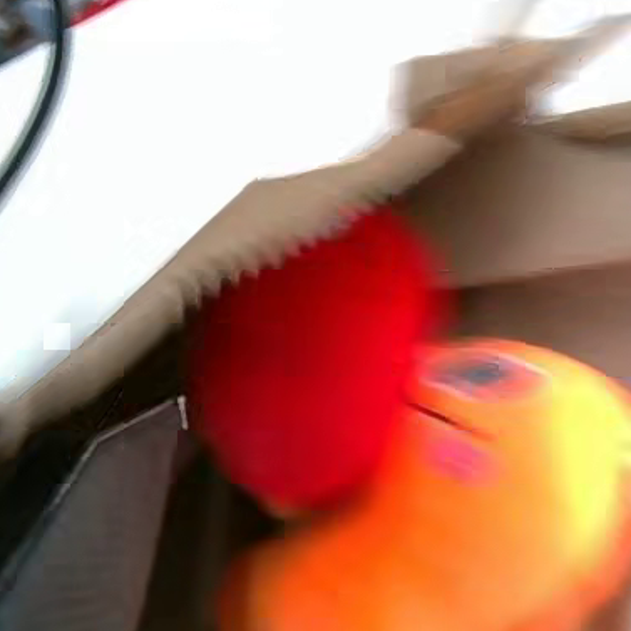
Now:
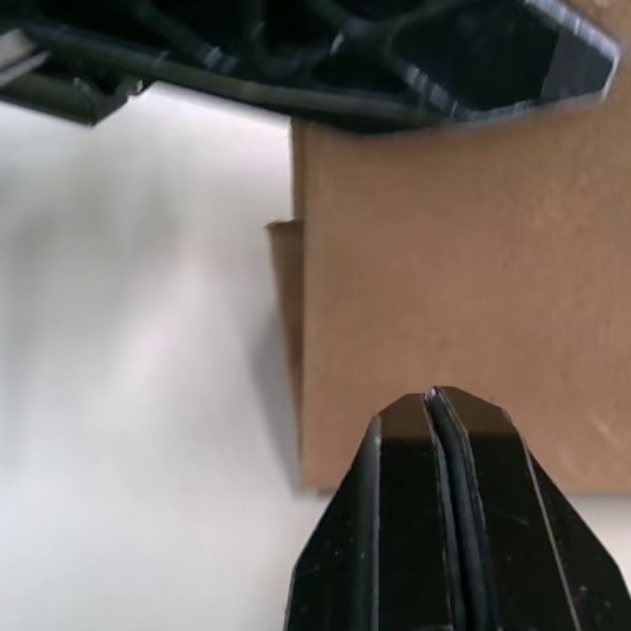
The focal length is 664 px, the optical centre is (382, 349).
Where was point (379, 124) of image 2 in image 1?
moved
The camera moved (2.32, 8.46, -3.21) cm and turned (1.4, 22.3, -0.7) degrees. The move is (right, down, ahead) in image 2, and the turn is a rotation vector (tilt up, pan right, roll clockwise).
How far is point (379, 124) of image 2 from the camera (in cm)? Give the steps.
Match in image 1: it moved, so can't triangulate
Estimated depth: about 9.0 cm
